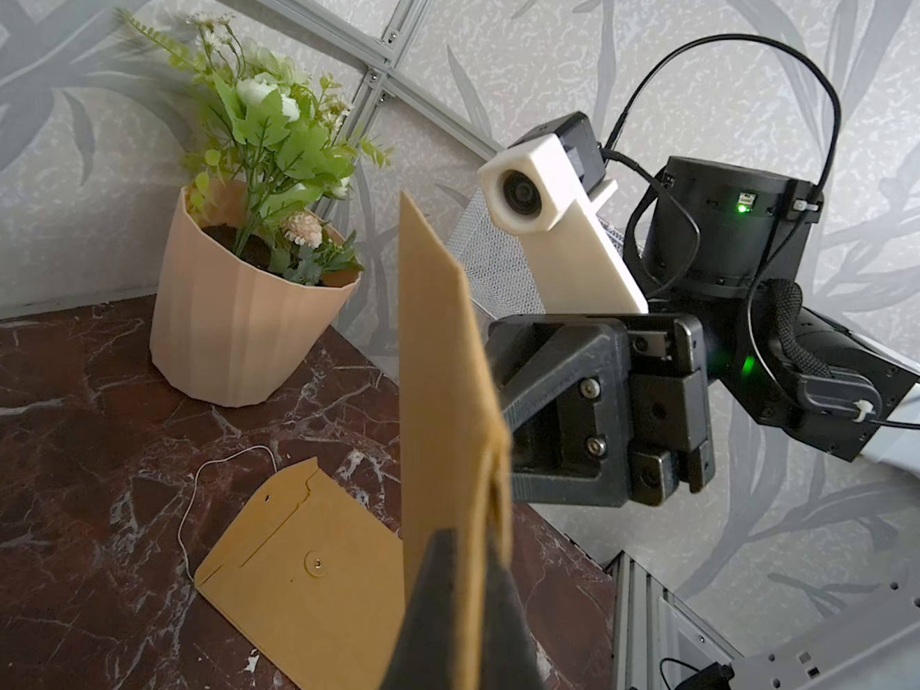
Q1. Right or left: which way to slide the gripper toward the flower pot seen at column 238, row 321?
A1. left

Q2. camera to the flower pot distance pls
A2. ~0.463 metres

